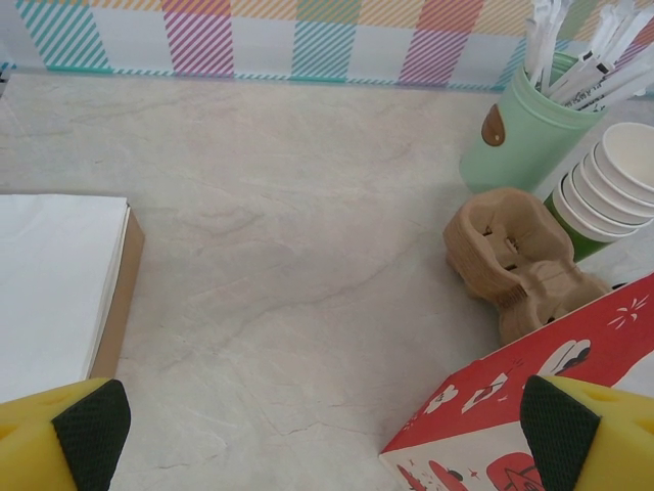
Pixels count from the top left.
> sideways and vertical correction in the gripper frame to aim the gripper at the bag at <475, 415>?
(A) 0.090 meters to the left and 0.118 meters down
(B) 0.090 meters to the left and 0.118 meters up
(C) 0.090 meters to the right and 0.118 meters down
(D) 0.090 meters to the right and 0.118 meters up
C
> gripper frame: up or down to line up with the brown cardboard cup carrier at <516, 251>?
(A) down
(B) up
A
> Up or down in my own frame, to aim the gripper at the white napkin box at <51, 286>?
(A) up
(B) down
B
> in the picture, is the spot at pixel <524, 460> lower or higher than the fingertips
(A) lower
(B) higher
A
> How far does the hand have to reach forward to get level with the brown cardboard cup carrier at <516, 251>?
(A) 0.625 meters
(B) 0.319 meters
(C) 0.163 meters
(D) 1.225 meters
B
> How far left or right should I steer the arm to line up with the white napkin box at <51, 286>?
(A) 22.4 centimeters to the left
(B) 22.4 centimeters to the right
A
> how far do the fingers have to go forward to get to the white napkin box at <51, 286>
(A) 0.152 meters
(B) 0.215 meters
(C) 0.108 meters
B
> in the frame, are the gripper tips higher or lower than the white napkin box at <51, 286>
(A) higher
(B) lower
B
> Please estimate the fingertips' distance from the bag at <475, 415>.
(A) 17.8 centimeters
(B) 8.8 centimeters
A
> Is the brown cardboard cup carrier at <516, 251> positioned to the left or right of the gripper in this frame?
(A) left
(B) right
B
